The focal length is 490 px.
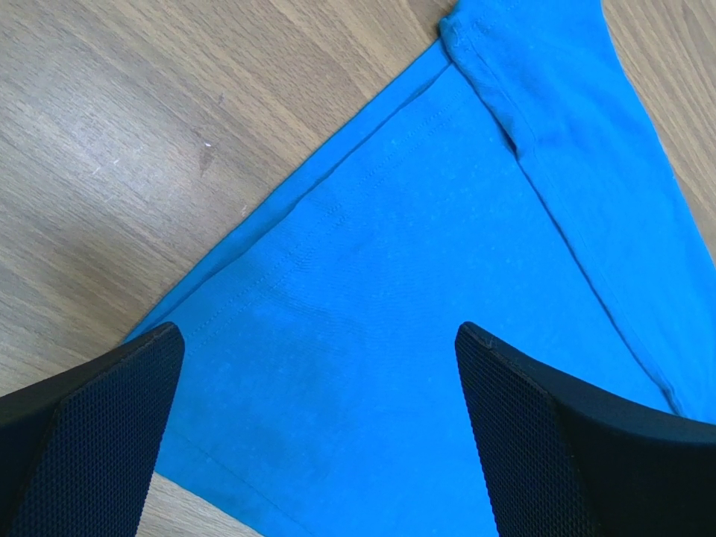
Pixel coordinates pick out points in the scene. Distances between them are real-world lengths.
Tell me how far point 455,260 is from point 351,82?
0.353 feet

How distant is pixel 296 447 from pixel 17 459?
0.556 feet

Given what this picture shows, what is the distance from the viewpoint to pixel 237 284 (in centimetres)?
21.0

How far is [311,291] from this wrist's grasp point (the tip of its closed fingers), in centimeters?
8.0

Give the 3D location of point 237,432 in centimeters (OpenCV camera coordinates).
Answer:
(-5.4, 7.4, 21.5)

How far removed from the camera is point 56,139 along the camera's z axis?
0.568 ft

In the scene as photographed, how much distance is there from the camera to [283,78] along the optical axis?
0.701ft

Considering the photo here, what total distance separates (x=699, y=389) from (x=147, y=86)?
0.444 metres

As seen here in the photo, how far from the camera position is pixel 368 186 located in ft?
0.777

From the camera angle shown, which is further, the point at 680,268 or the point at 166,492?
the point at 680,268

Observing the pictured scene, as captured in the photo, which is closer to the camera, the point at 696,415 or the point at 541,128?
the point at 541,128

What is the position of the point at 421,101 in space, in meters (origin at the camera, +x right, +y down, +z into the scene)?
(0.032, -0.085, 0.247)

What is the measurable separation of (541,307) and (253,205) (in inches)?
7.46

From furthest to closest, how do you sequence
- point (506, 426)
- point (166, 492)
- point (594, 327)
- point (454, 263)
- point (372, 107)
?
point (594, 327)
point (454, 263)
point (372, 107)
point (166, 492)
point (506, 426)

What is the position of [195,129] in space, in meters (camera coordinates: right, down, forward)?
(-0.067, -0.057, 0.197)

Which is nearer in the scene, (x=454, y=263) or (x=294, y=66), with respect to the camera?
(x=294, y=66)

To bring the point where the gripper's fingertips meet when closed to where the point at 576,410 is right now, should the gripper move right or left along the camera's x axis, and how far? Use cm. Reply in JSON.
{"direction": "right", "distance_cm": 4.9}

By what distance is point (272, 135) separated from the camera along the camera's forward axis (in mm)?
213

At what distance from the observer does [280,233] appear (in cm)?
21.6

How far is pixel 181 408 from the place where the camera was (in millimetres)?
202

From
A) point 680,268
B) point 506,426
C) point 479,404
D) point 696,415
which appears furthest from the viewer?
point 696,415

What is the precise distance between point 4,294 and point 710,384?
48.4 centimetres

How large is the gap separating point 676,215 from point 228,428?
0.337 m

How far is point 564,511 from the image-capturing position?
0.268ft

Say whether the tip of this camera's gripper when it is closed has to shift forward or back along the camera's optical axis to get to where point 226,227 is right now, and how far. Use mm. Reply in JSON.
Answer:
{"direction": "forward", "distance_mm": 58}

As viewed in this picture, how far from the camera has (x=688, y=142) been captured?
365 mm

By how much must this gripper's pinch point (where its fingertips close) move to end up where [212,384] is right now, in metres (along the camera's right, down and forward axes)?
(-0.051, 0.030, 0.059)
